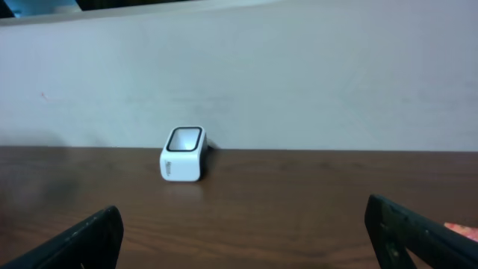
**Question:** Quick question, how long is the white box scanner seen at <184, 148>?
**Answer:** 5.1 inches

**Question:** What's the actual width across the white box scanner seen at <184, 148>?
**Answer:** 3.6 inches

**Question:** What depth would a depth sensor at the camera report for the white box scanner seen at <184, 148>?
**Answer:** 20.9 inches

